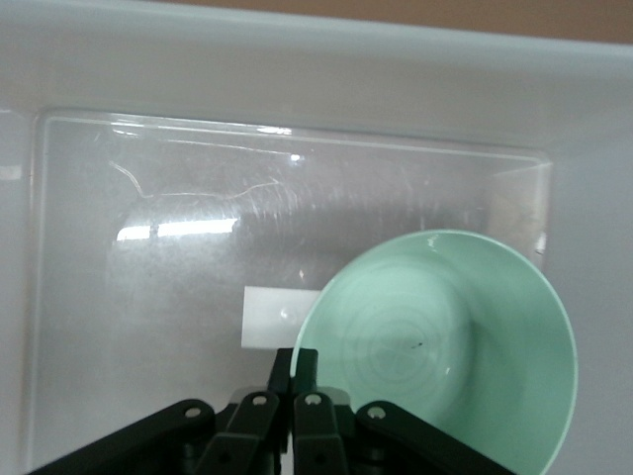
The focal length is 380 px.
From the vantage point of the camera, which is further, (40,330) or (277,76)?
(40,330)

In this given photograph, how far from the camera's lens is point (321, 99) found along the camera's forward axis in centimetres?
17.7

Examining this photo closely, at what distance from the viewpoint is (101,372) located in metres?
0.22

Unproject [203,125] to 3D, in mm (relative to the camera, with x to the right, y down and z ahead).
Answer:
(-67, -67, 220)

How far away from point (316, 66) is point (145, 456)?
5.35 inches

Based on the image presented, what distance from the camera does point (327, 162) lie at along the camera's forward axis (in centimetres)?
22.4

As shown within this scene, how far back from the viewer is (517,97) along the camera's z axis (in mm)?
158

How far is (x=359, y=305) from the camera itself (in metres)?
0.20

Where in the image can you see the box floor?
(149,297)

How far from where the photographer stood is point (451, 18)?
0.23 metres

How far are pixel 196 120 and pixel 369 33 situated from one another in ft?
0.43

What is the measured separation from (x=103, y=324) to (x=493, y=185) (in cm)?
24.4

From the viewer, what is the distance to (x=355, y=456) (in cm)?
10.9

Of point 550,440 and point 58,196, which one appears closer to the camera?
point 550,440

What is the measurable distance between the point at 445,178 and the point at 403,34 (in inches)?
4.84

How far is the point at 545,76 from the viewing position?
0.14 m

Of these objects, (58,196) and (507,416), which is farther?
(58,196)

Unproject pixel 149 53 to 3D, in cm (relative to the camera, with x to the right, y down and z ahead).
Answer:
(-6.4, -7.1, 14.3)

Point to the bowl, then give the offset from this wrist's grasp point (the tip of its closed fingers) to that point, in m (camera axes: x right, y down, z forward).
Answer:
(445, 346), offset (0.077, -0.007, 0.038)
